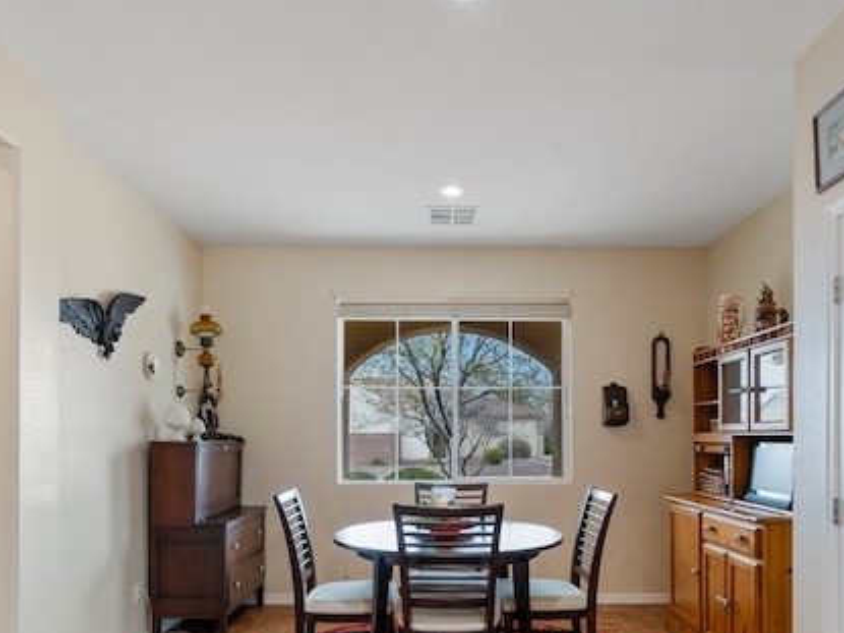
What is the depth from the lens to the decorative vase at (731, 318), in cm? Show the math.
Opposite edges: (731, 294), (731, 341)
True size parallel to the image plane ≈ 28.9 cm
Size in pixels = 341 − 294 = 47 px
Focal length ≈ 660 px
Distance from the camera = focal length × true size ÷ size in pixels = 660 × 28.9 ÷ 47 = 405.8 cm
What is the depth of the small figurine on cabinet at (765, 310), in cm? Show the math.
Opposite edges: (765, 282), (763, 330)
True size parallel to the image plane ≈ 26.3 cm
Size in pixels = √((765 − 763)² + (330 − 282)²) = 48 px
Distance from the camera = focal length × true size ÷ size in pixels = 660 × 26.3 ÷ 48 = 361.6 cm
